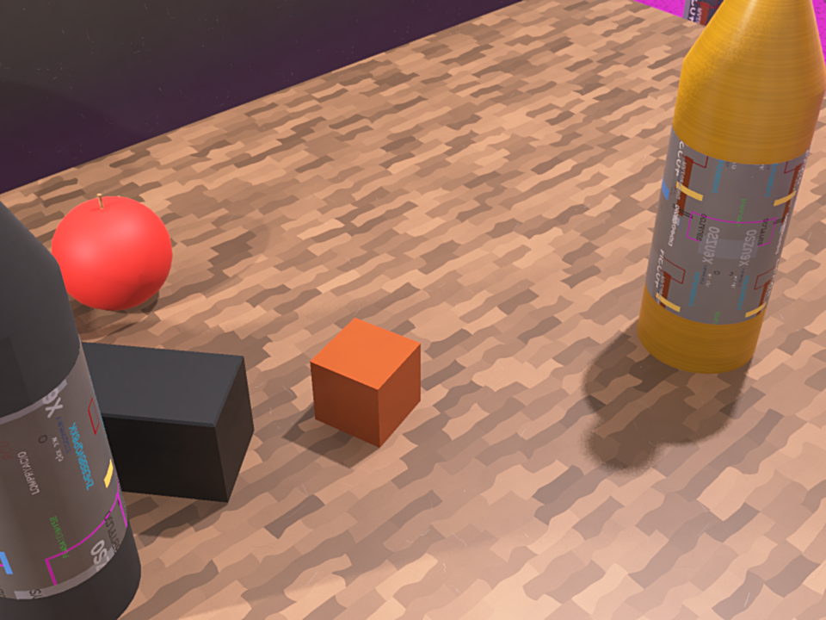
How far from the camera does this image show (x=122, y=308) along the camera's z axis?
2.201 ft

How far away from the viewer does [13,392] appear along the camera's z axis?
15.33 inches

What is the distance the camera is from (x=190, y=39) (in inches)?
37.50

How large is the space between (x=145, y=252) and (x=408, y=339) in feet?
0.615

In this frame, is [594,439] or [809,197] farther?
[809,197]

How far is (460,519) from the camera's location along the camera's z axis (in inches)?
21.39

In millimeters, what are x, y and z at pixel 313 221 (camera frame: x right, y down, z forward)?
(-76, -67, 770)

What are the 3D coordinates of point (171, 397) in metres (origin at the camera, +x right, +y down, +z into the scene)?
(-0.127, 0.046, 0.531)

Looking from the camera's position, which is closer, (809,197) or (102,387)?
(102,387)

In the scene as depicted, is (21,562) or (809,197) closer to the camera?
(21,562)

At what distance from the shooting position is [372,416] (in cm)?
57.2

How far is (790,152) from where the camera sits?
1.771ft

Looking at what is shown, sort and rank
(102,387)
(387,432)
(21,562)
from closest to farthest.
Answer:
(21,562) → (102,387) → (387,432)

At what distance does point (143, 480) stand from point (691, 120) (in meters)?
0.355

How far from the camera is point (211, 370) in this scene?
21.56 inches

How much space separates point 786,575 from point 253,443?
11.73 inches

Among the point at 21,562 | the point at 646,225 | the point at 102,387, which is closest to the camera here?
the point at 21,562

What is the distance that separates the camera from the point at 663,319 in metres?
0.625

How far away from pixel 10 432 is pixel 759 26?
399 millimetres

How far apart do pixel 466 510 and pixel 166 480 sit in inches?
6.42

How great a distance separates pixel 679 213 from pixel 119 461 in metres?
0.341

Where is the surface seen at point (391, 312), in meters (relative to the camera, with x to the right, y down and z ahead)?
(-0.014, 0.001, 0.683)

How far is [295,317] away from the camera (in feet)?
2.230
